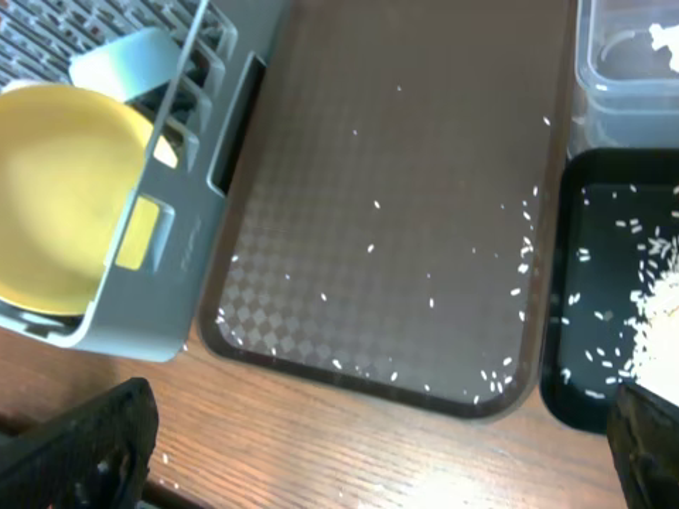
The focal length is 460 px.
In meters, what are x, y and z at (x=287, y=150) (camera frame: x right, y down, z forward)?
(-0.050, -0.102, 0.456)

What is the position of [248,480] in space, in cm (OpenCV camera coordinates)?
(-7.4, 18.6, 38.4)

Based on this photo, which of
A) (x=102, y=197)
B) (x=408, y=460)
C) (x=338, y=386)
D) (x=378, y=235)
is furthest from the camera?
(x=102, y=197)

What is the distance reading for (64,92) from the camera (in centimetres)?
37.4

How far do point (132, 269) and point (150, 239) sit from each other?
3.2cm

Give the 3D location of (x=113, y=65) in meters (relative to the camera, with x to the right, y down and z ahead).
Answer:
(-0.202, -0.171, 0.428)

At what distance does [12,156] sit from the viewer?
366 millimetres

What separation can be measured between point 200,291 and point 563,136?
0.34 metres

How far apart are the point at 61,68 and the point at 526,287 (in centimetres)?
60.0

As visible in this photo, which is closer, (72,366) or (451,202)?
(451,202)

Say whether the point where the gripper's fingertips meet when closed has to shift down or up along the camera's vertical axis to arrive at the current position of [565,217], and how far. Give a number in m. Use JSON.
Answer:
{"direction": "up", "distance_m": 0.062}

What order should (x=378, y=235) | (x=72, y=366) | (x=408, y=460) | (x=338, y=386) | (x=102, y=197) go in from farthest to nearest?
(x=72, y=366) > (x=102, y=197) > (x=378, y=235) > (x=338, y=386) > (x=408, y=460)

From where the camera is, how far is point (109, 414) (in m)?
0.09

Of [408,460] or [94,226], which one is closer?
[408,460]

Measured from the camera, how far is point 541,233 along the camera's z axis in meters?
0.33

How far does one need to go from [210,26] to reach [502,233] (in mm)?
328

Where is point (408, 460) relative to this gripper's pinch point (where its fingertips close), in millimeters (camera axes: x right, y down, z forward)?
(43, 117, 240)

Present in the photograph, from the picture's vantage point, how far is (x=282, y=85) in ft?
1.58

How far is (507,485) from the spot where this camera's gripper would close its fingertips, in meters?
0.26

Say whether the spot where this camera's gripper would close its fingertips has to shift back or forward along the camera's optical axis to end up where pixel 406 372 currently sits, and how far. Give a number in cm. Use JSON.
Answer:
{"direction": "forward", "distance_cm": 25.6}

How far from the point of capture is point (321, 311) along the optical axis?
1.295ft

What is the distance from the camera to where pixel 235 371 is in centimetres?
41.7

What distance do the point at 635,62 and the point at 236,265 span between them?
1.234 ft

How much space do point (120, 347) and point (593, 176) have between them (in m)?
0.40

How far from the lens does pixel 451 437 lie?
32.6 centimetres

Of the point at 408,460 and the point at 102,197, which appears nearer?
the point at 408,460

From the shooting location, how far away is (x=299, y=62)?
1.581 ft
